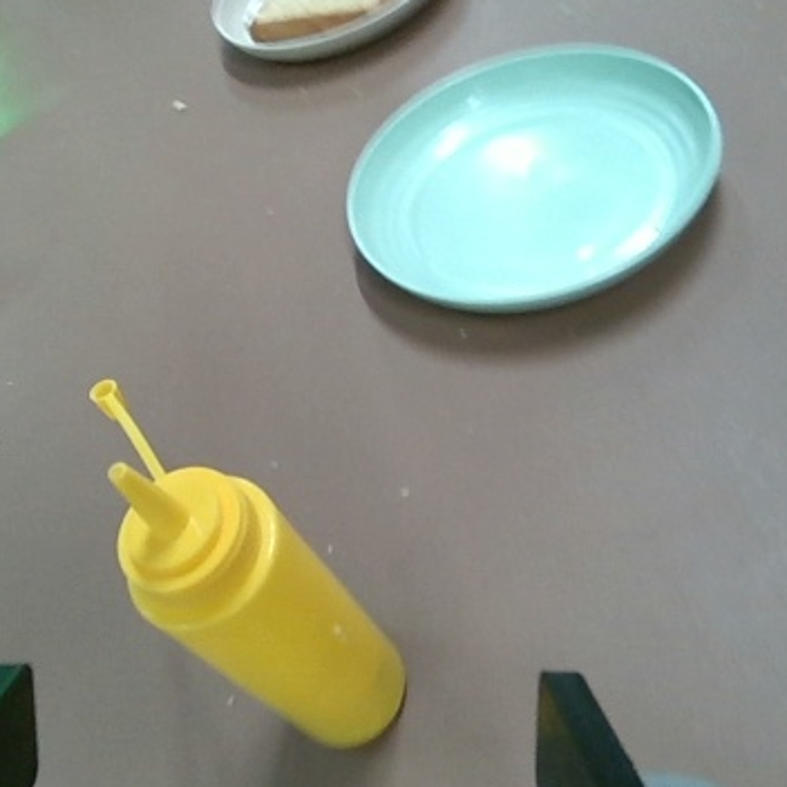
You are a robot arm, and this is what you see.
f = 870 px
### Is the gripper currently to the right of the squeeze bottle at (255, 609), so that it must move left? Write 1 for yes and 0 for no.
1

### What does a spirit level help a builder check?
It helps check whether a surface is truly horizontal or vertical.

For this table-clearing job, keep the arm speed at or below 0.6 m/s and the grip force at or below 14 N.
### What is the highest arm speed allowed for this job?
0.6 m/s

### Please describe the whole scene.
A yellow squeeze bottle stands on a grey-brown surface with its small cap hanging open beside the nozzle. An empty mint green plate sits farther back, and part of a pale dish holding what looks like a slice of bread is visible at the top. Dark gripper fingers show at the bottom edge.

### Under 30 in from my fingertips to the mint green plate at (539, 173)? Write 1 for yes and 0 for no.
1

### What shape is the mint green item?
It is round, with a shallow raised rim.

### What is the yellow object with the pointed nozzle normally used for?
It is normally used for squeezing out sauces such as mustard.

